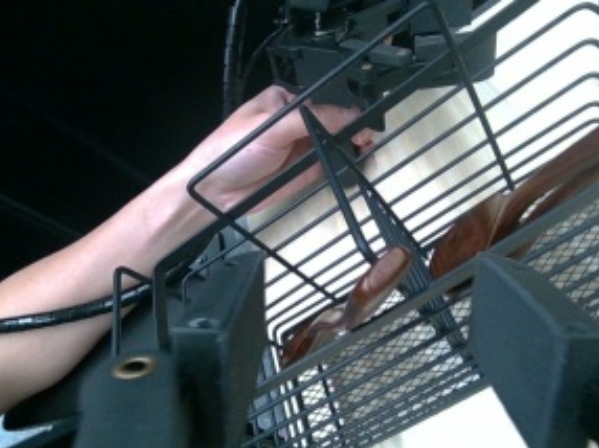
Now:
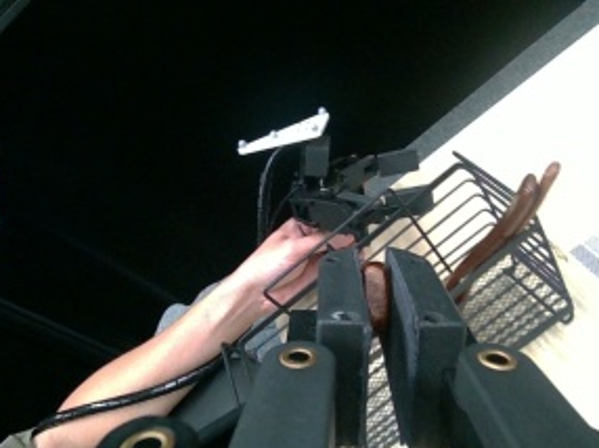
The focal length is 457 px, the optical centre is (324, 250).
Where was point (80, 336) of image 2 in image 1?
[60, 225]
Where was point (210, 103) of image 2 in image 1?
out of view
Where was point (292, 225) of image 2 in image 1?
[272, 93]
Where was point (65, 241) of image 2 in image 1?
[40, 117]
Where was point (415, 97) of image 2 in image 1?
out of view
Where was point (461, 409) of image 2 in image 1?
on the gripper
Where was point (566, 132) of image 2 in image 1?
out of view
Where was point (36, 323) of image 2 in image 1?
[8, 208]
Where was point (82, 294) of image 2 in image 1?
[62, 179]
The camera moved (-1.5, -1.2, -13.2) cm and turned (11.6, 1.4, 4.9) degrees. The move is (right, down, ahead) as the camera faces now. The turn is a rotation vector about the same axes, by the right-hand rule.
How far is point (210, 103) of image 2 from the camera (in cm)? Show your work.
Match in image 1: out of view, so can't triangulate
Depth ≈ 104.3 cm
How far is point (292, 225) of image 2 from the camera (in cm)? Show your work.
Match in image 1: (272, 93)
Lens distortion: small
With the camera's turn undone = (272, 93) rotated by (-11.6, -1.4, -4.9) degrees = (254, 196)
Disparity in x = 254 - 292 = -38 px
Pixels from centre = 254 - 324 = -70 px
Depth = (focal length × move right - pixels from centre × move ahead) / disparity = (457 × (-1.5) - (-70) × (-13.2)) / (-38) = (-685.5 - 924) / (-38) = -1609.5 / (-38) = 42.4 cm
